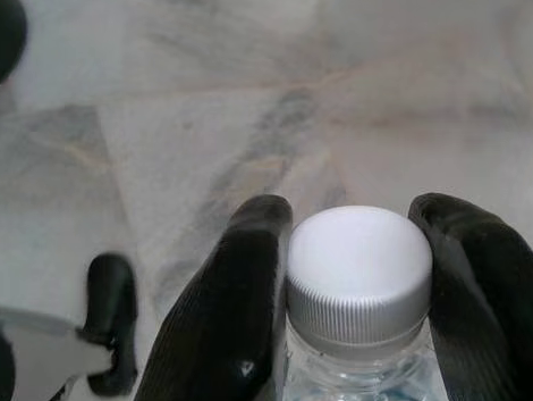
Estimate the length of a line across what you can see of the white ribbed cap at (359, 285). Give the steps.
True size ≈ 2.9 cm
Edge pixels: (359, 206), (359, 358)
Size in pixels = 358 - 206 = 152 px
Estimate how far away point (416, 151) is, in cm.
67.8
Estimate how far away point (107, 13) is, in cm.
78.2
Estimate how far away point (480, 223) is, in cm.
7.7
